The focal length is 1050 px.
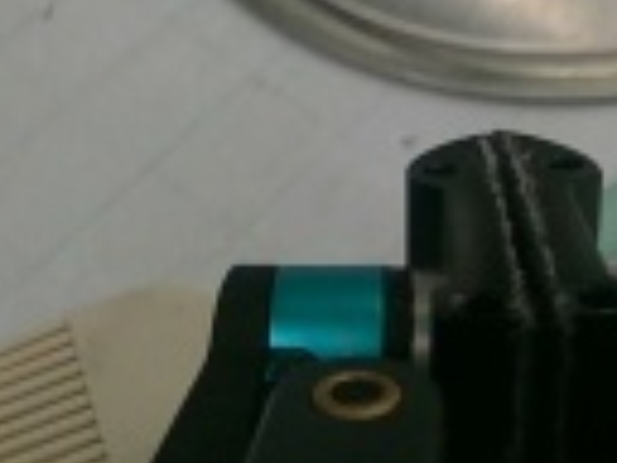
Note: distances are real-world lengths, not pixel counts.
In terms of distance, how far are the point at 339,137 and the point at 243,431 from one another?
0.10 metres

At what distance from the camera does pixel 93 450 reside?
14.2cm

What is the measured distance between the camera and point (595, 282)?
75 millimetres

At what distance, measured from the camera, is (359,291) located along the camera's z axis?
81 mm

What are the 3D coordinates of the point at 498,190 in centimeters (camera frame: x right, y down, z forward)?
(1.6, -0.4, 8.9)

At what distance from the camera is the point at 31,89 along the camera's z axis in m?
0.18

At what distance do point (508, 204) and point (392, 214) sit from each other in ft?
0.24

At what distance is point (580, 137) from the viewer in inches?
6.49

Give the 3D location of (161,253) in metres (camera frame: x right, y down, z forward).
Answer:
(-0.021, 0.003, 0.158)

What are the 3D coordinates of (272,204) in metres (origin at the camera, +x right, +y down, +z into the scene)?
(-0.005, -0.004, 0.161)

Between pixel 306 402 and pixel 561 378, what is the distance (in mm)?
19

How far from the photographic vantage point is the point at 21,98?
0.18 m

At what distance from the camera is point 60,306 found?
155mm

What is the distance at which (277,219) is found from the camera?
0.524 ft

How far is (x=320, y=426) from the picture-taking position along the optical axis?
65 mm

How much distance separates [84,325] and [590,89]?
0.284 ft
